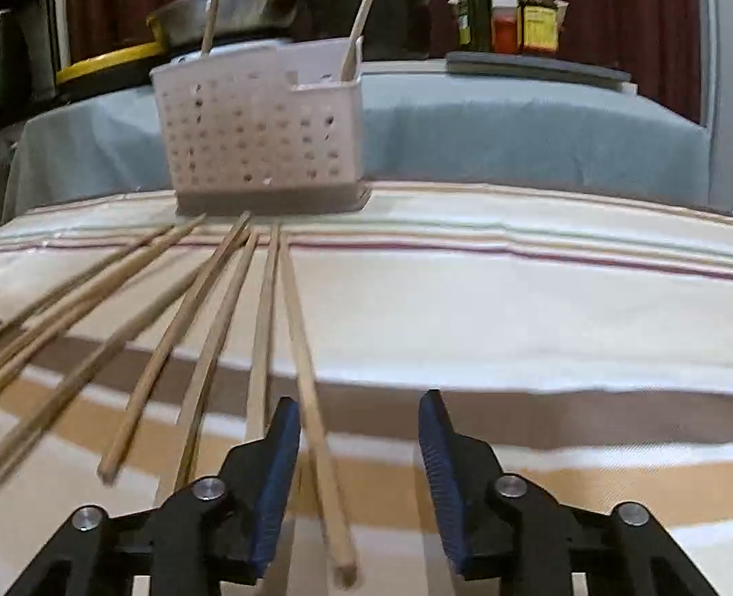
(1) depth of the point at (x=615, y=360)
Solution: 0.162 m
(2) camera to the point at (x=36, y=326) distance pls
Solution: 0.208 m
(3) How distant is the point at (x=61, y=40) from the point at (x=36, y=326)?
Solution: 1.221 m
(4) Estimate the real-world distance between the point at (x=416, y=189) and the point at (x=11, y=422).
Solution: 0.370 m
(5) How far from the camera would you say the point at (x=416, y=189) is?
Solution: 0.391 m
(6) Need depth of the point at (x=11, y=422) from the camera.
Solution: 0.139 m
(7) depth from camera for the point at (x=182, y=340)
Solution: 0.192 m
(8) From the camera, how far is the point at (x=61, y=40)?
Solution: 0.822 m
